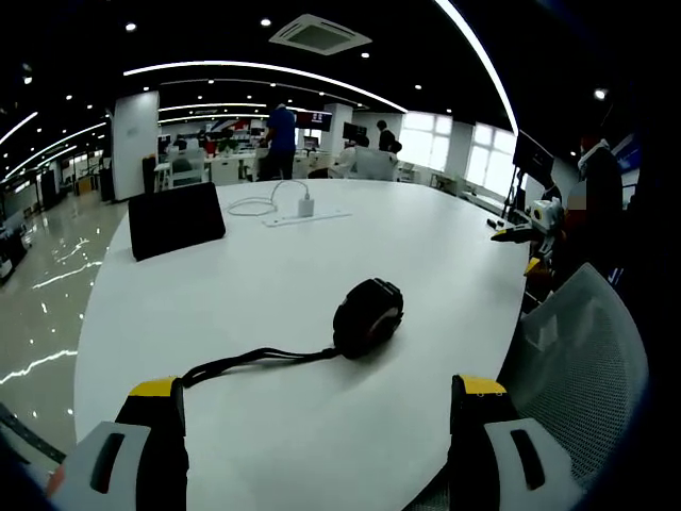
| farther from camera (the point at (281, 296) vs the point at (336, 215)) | the point at (336, 215) |
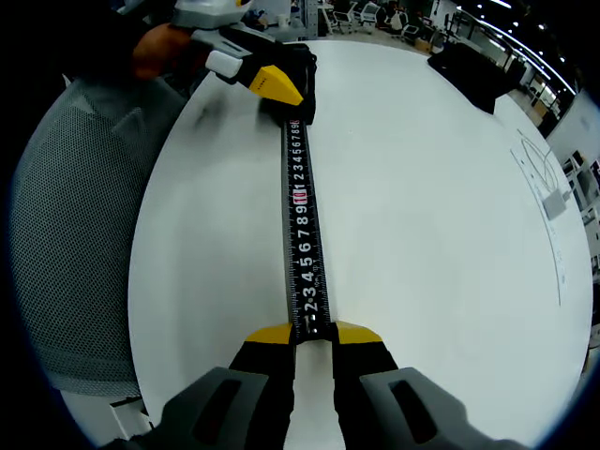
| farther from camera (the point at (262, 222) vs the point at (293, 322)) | the point at (262, 222) |
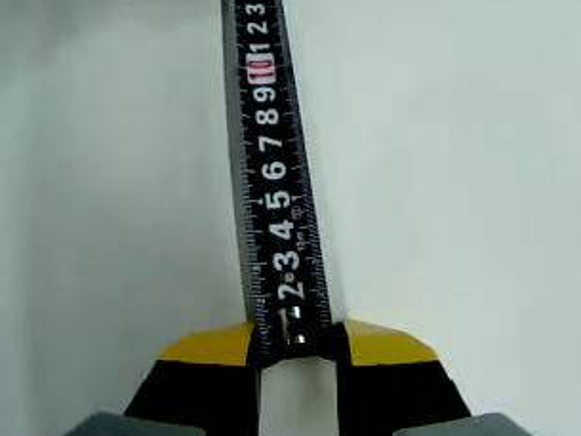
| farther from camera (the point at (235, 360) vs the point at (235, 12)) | the point at (235, 12) |
